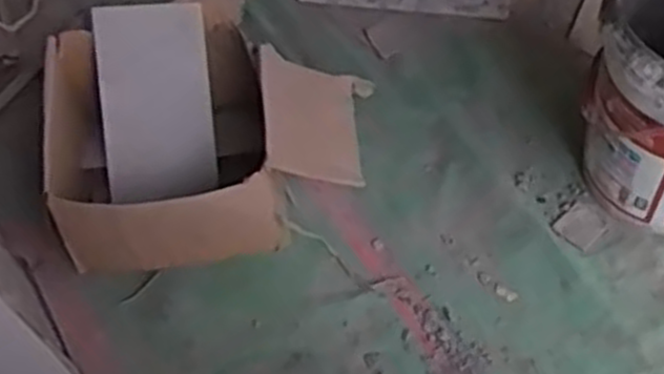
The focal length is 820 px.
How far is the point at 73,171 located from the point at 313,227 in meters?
0.387

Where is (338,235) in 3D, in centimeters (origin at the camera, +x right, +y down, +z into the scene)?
(1.2, 7.5, 125.8)

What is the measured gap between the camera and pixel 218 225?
45.12 inches

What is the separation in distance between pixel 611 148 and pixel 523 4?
1.573ft

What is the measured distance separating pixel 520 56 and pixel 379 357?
633mm

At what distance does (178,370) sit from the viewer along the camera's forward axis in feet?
3.904

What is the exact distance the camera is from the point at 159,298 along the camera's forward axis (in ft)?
4.091

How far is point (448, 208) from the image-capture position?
1.280 metres

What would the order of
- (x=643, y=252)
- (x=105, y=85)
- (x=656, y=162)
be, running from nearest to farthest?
(x=656, y=162), (x=643, y=252), (x=105, y=85)

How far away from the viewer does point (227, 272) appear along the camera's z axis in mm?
1247

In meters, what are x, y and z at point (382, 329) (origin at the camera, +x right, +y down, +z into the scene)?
(0.074, 0.206, 1.180)

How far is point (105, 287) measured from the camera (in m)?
1.269

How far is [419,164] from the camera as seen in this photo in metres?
1.323

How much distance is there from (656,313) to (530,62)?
0.526 m

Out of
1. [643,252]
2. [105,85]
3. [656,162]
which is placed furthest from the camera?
[105,85]

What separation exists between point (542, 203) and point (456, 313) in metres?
0.236

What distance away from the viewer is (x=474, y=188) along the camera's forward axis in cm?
129.8

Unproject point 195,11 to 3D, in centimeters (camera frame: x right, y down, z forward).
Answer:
(-20.7, -27.2, 131.5)

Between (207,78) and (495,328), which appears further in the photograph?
(207,78)

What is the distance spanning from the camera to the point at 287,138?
3.842 ft

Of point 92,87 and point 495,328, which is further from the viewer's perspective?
point 92,87

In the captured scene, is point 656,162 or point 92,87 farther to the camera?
point 92,87

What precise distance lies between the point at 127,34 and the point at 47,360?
1.664ft
